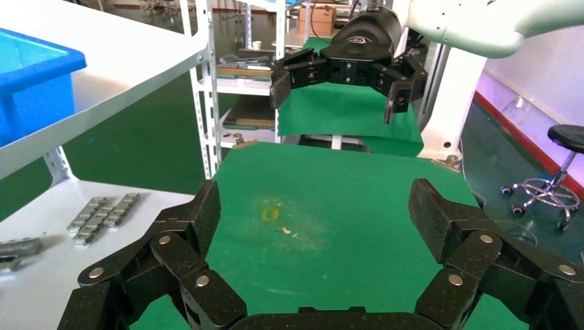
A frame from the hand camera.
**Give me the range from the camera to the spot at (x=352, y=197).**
65.4cm

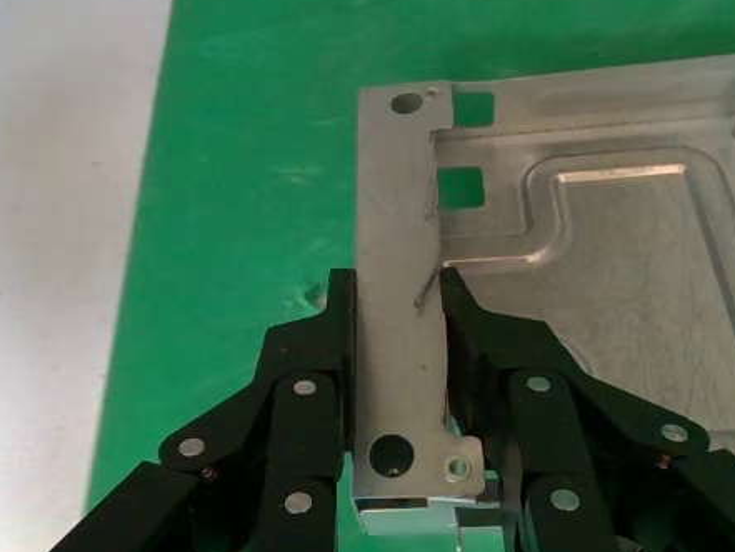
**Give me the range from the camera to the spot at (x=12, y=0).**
58.3cm

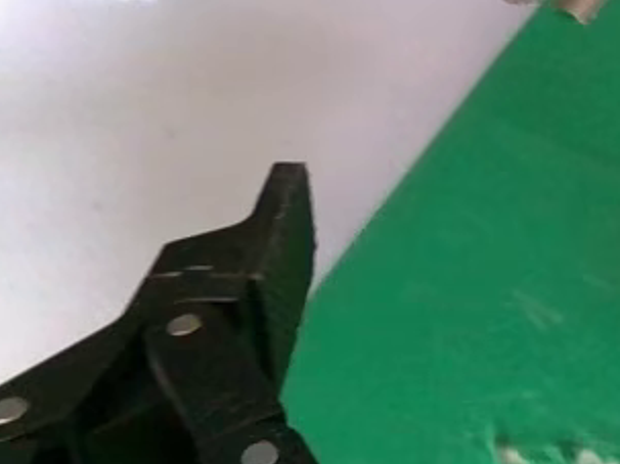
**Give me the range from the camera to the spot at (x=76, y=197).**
56.8cm

